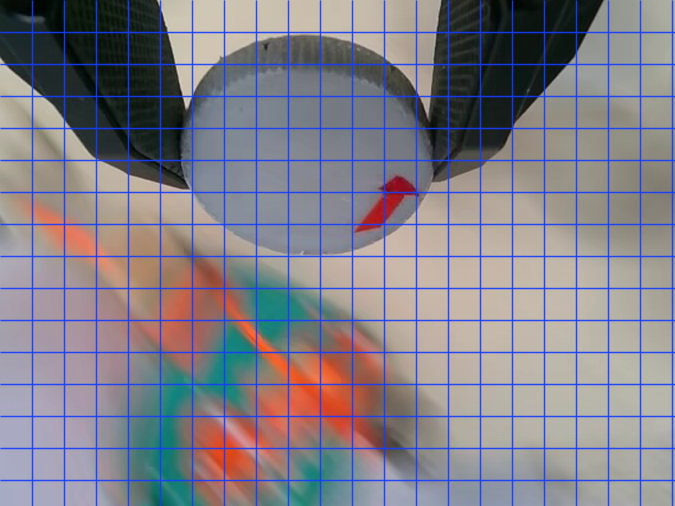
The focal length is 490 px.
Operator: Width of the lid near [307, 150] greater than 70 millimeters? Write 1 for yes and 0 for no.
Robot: 0
